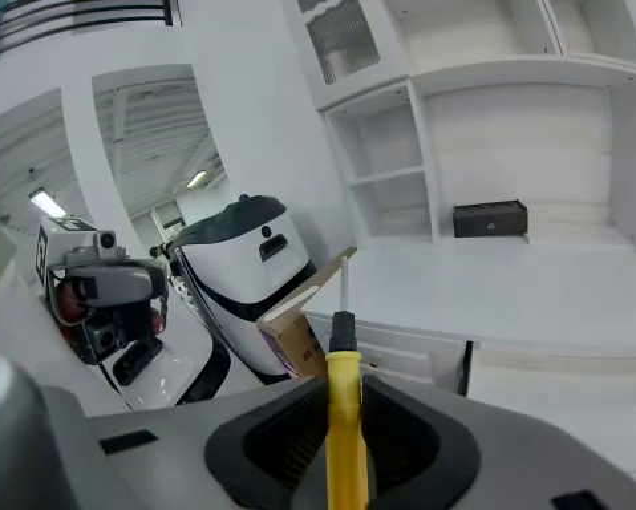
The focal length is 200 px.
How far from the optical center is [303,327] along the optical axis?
0.625 meters

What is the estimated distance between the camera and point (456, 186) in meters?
0.616

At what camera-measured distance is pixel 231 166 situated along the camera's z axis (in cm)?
138.4

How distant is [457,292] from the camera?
35.2 centimetres

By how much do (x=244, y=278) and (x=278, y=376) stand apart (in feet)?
1.769

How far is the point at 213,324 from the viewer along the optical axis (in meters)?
1.041

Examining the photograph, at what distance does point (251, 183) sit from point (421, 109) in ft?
3.713

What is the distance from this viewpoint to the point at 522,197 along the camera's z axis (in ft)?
1.561

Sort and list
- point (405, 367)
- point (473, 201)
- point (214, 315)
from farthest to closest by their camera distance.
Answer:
1. point (214, 315)
2. point (473, 201)
3. point (405, 367)

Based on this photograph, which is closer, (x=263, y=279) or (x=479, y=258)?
(x=479, y=258)

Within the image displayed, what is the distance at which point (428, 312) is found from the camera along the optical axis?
0.336 metres

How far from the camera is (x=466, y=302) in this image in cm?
31.9

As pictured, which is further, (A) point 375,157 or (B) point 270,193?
(B) point 270,193

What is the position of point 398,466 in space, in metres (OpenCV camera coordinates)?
(0.031, 0.087, 0.051)

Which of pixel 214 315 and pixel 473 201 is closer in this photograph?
pixel 473 201

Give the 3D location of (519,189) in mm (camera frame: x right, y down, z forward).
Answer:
(668, -254, 473)

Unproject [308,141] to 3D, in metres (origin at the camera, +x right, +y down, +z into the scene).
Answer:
(-0.056, -0.554, 0.938)

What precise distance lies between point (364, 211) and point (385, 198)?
149mm

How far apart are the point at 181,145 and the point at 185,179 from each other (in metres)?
2.003

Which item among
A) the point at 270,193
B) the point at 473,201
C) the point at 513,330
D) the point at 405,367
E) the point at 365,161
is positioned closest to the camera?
the point at 513,330

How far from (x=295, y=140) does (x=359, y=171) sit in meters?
0.467

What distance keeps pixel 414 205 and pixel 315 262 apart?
0.718m

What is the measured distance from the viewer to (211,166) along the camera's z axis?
4.637 metres
